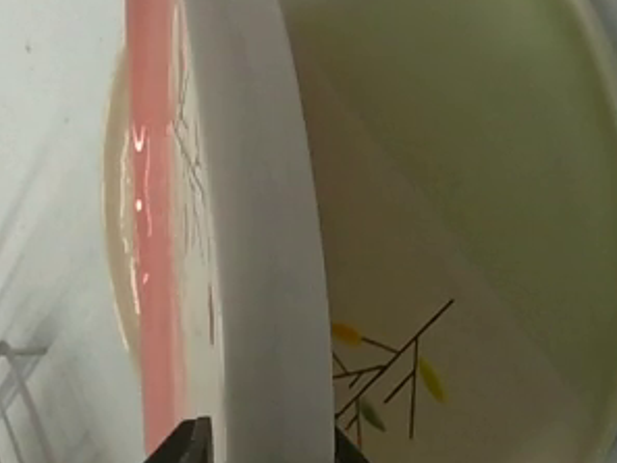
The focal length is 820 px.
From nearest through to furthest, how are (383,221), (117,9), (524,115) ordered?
1. (524,115)
2. (383,221)
3. (117,9)

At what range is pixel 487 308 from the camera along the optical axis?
20.2cm

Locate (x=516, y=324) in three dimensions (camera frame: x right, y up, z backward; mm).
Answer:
(49, -23, -197)

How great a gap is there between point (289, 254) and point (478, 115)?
10.5 cm

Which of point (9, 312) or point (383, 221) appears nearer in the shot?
point (383, 221)

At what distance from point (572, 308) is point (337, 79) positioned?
3.58 inches

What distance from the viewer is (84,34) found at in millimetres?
337

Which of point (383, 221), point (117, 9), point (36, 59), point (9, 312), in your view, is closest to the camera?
point (383, 221)

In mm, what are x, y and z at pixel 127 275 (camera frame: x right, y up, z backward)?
(-71, -17, -319)

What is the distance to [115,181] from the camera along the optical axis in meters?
0.32

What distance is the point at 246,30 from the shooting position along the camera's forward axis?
12.2 centimetres

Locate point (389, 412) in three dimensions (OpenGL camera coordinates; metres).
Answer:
(0.023, -0.051, -0.227)

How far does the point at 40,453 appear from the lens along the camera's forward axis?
40.9 centimetres

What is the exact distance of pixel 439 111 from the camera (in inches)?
8.26

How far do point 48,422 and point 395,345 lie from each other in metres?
0.24

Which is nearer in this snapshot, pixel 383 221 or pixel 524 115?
pixel 524 115

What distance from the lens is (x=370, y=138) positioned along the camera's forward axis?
0.23m

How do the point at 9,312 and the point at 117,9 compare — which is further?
the point at 9,312

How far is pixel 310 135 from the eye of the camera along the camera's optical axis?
0.24 metres

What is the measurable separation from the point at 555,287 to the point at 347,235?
0.06 metres

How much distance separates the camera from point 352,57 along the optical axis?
0.23m

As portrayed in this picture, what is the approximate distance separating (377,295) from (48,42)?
0.692 feet
